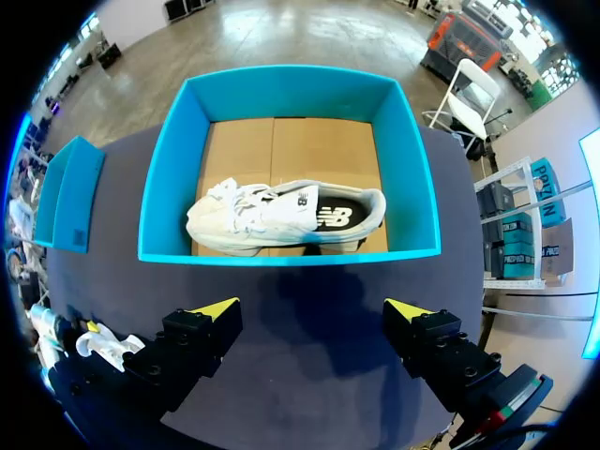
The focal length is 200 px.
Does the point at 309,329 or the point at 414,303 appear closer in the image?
the point at 309,329

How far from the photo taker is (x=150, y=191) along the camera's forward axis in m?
0.18

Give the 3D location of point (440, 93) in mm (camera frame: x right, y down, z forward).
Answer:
(1520, -1647, 1564)

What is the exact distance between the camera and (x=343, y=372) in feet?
0.99

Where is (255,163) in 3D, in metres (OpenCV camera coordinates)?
(-0.107, -0.124, 0.339)

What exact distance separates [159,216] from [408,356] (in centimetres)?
30.1

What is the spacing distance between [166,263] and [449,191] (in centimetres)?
63.2

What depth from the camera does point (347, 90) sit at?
0.29 metres

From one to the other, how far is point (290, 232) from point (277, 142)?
0.22m

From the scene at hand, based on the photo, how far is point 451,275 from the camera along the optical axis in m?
0.35

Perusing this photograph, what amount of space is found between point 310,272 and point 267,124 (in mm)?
301

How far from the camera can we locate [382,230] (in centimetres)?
34.7

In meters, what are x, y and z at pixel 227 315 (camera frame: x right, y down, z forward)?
(-0.044, 0.043, 0.087)

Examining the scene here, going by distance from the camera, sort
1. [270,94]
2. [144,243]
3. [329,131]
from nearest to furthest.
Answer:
[144,243] → [270,94] → [329,131]

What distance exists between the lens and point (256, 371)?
0.28 meters

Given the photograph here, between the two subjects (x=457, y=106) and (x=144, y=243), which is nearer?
(x=144, y=243)

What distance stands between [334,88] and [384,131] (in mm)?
125

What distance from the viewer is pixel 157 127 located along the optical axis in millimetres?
336

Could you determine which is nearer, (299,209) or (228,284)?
(299,209)

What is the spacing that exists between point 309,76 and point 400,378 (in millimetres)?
608

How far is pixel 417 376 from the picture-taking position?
0.06 metres

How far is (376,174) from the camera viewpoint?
14.27 inches

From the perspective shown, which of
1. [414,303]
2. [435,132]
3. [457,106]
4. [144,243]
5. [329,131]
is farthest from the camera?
[457,106]
